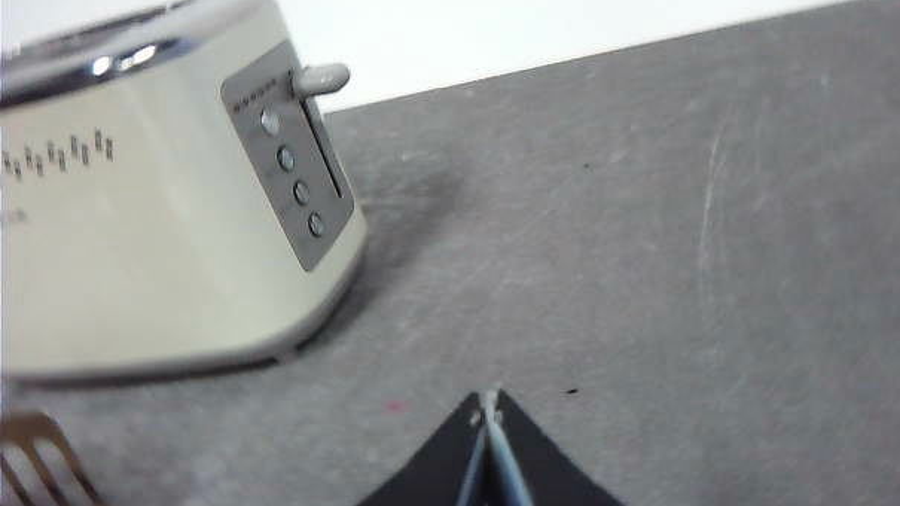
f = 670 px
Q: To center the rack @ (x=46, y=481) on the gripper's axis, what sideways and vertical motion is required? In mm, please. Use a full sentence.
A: The in-plane displacement from the gripper axis to the rack @ (x=46, y=481) amounts to 208 mm left and 131 mm down.
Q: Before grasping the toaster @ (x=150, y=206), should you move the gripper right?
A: No.
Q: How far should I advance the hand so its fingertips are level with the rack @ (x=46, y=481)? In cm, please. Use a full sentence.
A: Counting only the direction the gripper points, the rack @ (x=46, y=481) is ahead of the jaw tips by 15.7 cm.
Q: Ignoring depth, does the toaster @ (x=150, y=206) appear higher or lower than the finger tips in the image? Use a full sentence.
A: In the image, the toaster @ (x=150, y=206) appears higher than the finger tips.
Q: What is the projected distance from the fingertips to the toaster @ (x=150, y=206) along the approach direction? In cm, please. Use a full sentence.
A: Looking down the gripper's axis, the fingertips are behind the toaster @ (x=150, y=206) by 21.4 cm.
